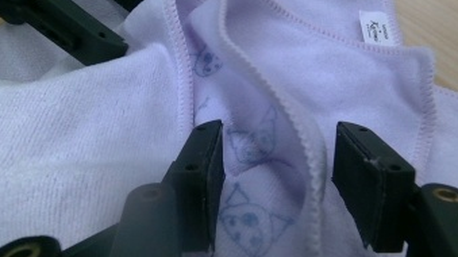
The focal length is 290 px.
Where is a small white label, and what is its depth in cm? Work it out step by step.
Position in the image: (376, 29)
Edge pixels: (361, 28), (389, 28)
Size in the image = 389 − 361 = 28 px
True size ≈ 1.7 cm
Distance from the camera = focal length × true size ÷ size in the image = 290 × 1.7 ÷ 28 = 17.6 cm
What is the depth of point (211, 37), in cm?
12.5
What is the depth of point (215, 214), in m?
0.083
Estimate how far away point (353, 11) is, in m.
0.182
